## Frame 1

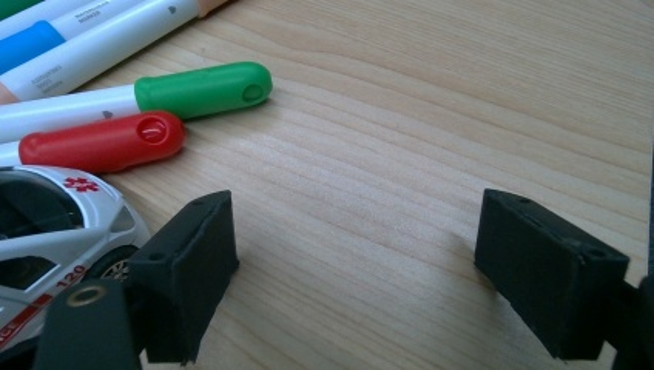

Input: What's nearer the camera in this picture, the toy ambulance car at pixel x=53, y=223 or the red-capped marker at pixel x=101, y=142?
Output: The toy ambulance car is closer to the camera.
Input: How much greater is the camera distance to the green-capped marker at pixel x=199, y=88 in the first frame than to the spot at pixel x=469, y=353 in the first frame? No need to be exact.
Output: Roughly 0.03m.
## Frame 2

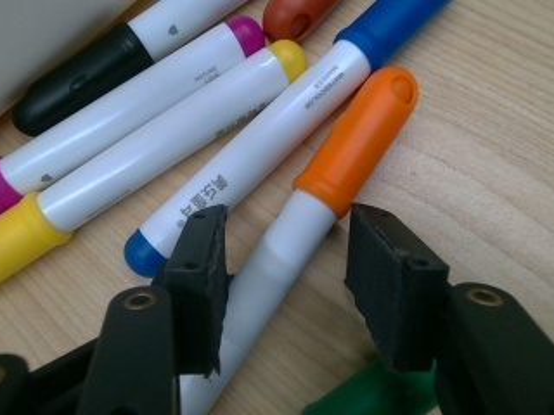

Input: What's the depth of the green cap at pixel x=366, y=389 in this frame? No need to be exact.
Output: It's 0.08m away.
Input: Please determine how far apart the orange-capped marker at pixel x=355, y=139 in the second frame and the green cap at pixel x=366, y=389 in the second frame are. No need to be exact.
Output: Straight line: 0.06m.
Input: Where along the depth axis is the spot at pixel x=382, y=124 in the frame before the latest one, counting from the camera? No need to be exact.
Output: Its depth is about 0.13m.
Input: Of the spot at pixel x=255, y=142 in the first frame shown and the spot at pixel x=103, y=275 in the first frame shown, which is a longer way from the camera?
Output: The spot at pixel x=255, y=142 in the first frame shown is farther.
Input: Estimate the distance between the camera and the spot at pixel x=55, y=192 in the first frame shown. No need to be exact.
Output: That's 0.09m.
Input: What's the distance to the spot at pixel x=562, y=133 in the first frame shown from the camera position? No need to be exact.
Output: About 0.13m from the camera.
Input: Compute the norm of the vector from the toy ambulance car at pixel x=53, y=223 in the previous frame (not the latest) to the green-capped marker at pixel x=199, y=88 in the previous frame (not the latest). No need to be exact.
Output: About 0.06m, straight-line.
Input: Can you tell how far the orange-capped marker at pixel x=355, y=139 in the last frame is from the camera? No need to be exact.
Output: Somewhere near 0.10m.
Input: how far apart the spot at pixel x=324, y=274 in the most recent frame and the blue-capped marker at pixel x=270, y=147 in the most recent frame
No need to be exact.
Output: Around 0.04m, point to point.
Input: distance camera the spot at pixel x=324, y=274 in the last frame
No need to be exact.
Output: 0.11m, roughly.
